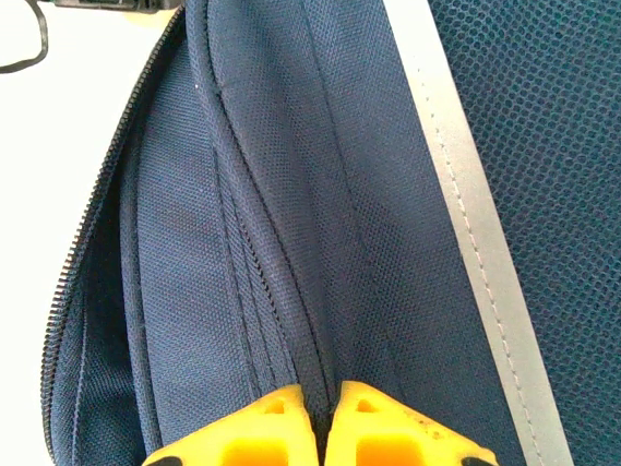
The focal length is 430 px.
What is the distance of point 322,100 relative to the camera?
109 millimetres

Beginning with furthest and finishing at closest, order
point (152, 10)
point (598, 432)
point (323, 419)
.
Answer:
point (152, 10), point (598, 432), point (323, 419)

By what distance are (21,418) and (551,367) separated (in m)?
0.408

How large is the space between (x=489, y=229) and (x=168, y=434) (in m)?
0.097

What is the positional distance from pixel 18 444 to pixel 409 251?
1.307 feet

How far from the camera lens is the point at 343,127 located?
0.363 feet

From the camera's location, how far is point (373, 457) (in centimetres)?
7.0

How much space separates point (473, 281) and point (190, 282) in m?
0.073

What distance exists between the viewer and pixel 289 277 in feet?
0.281

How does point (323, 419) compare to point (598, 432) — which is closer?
point (323, 419)

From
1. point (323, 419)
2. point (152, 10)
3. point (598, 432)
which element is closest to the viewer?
point (323, 419)

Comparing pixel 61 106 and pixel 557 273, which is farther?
pixel 61 106

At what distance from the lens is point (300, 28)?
109 millimetres

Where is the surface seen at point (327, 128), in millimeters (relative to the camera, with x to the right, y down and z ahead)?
(4, -26, 110)

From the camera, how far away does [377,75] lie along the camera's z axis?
111 millimetres

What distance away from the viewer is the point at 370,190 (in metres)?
0.112

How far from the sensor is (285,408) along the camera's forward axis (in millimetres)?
79

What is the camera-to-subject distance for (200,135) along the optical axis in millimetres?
114

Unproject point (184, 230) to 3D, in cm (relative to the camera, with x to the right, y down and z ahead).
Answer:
(-3.3, -0.1, 11.3)

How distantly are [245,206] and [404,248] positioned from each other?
0.046 meters

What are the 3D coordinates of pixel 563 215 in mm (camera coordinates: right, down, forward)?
(65, -4, 108)

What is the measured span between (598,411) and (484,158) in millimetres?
72
